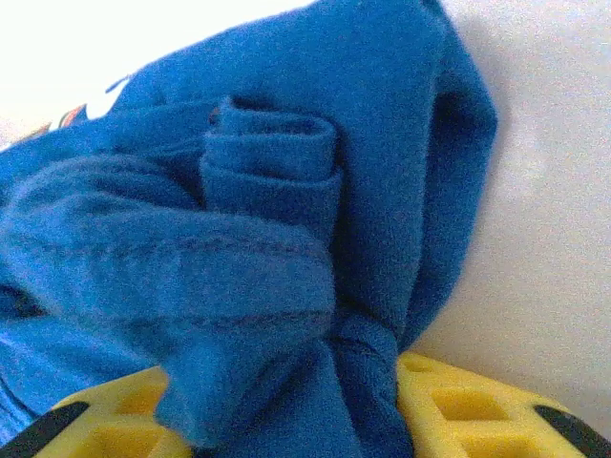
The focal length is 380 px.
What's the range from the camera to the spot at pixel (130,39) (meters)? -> About 0.111 m.
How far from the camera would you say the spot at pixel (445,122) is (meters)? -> About 0.068 m.
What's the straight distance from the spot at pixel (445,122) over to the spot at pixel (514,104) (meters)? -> About 0.011 m.
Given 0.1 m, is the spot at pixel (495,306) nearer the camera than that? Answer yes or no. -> Yes.
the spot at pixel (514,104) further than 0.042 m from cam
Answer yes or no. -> Yes.
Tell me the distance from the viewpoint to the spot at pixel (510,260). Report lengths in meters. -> About 0.069 m.
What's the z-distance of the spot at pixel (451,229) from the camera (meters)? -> About 0.072 m.
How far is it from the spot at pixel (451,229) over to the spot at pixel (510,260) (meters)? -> About 0.012 m.
